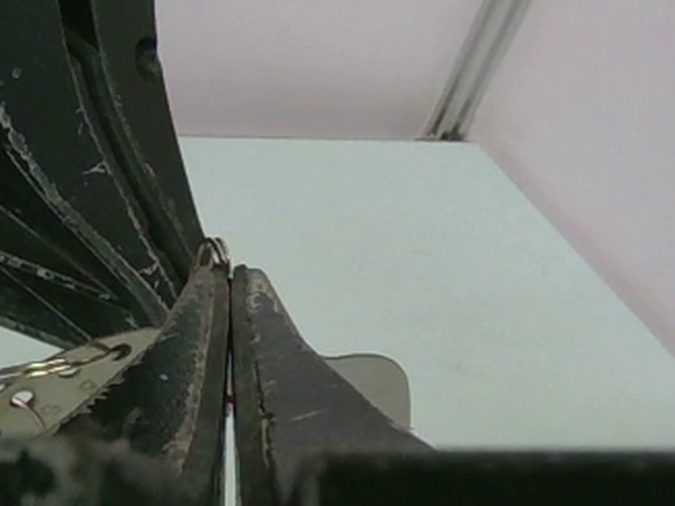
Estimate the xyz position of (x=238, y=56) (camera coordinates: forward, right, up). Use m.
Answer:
(0.831, -0.095, 0.187)

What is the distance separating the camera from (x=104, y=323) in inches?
7.34

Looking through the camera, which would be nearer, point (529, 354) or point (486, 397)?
point (486, 397)

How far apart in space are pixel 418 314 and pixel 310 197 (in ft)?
0.484

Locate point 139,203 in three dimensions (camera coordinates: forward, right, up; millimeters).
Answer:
(171, -39, 10)

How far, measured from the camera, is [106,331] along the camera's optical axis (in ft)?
0.616

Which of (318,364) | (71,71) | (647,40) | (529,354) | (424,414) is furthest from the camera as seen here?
(647,40)

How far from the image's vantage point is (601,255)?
83.9cm

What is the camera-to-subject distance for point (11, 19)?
132mm

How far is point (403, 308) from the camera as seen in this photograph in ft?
2.289

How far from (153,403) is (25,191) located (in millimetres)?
98

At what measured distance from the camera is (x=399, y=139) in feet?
3.276

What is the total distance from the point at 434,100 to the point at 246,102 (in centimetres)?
22.5

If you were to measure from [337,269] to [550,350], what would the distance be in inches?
6.94

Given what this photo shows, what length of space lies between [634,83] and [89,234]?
720 millimetres

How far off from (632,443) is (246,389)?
624 millimetres

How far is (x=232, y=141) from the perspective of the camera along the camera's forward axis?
2.616 feet

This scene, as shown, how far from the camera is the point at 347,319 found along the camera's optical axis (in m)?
0.666

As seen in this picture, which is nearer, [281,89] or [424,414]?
[424,414]

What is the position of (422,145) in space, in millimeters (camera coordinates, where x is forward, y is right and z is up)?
(913, 83, 110)

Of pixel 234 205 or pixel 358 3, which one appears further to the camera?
pixel 358 3

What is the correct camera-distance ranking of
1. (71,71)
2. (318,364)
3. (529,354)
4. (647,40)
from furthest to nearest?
(647,40), (529,354), (71,71), (318,364)

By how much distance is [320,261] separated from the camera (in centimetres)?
70.8
